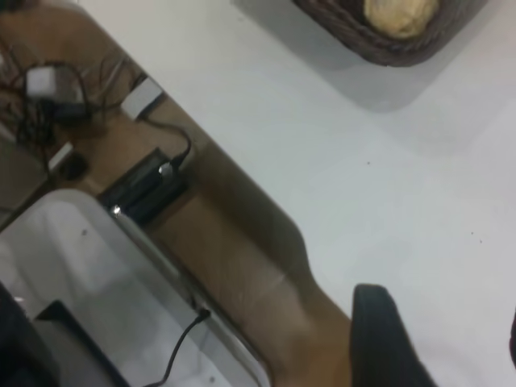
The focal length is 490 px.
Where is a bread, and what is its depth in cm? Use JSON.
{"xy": [401, 19], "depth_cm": 39.4}
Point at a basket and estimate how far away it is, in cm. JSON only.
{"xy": [341, 16], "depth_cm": 36.1}
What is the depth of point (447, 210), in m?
0.42
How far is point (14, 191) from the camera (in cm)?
140.8
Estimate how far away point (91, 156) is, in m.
1.41
